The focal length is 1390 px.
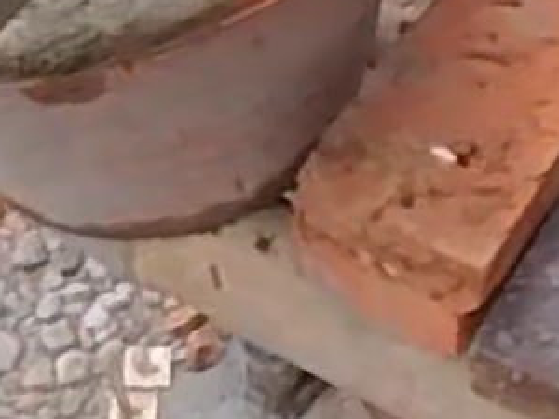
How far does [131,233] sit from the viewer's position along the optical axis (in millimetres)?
602

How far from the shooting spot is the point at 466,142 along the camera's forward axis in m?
0.515

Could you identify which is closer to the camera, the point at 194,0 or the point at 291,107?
the point at 194,0

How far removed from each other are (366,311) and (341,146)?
0.097 meters

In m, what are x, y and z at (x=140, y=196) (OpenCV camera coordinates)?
(-0.054, -0.005, 0.560)

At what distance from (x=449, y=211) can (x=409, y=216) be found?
1.5 cm

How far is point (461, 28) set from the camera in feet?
1.766

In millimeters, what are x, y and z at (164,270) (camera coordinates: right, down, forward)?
(-49, 26, 614)

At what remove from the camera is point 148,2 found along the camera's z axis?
1.361 ft

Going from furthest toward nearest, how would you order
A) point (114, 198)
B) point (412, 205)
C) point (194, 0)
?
point (114, 198) → point (412, 205) → point (194, 0)

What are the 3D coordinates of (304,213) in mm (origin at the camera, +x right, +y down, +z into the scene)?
(9, 1, 521)

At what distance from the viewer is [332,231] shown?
20.53 inches

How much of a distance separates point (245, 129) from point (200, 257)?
90 millimetres

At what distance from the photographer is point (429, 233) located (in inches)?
19.32

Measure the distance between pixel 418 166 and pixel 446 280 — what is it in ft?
0.141

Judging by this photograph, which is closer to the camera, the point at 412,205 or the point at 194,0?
the point at 194,0

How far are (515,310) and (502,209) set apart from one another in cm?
4.9

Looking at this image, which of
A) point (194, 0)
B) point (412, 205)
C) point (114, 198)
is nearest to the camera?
point (194, 0)

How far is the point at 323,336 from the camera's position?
1.929 feet

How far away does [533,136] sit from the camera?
514 millimetres

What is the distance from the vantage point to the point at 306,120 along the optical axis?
1.839 ft

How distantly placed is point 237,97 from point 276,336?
0.414ft
